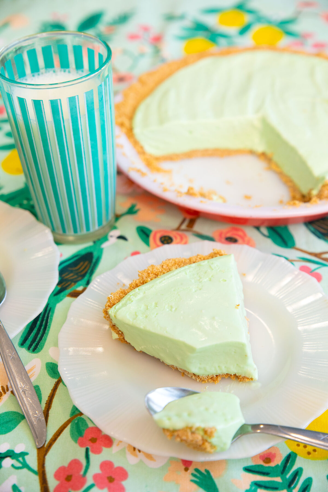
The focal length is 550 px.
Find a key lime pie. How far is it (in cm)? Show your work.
Location: (188, 317)
Opposite edges: (121, 287), (249, 345)
Size in pixels = √((249 - 121)² + (345 - 287)²) = 141 px
True size ≈ 9.5 cm
Distance from the camera = focal length · true size / size in pixels = 550 · 9.5 / 141 = 37.1 cm
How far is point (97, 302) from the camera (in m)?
0.40
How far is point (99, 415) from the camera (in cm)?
33.6
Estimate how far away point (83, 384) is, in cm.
35.0
